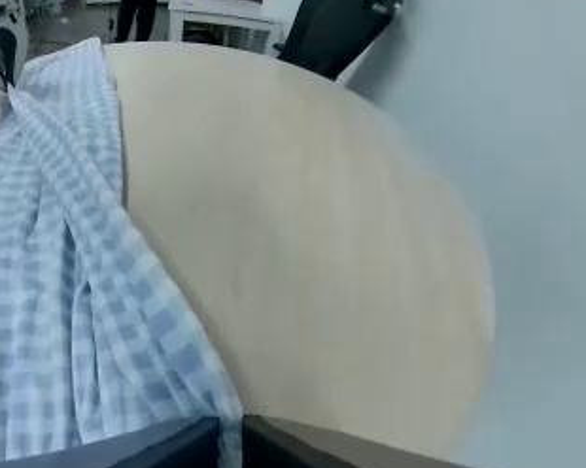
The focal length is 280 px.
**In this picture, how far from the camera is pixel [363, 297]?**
~271 mm

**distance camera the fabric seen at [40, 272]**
~160 mm

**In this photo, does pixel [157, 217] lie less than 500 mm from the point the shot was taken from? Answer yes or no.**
yes

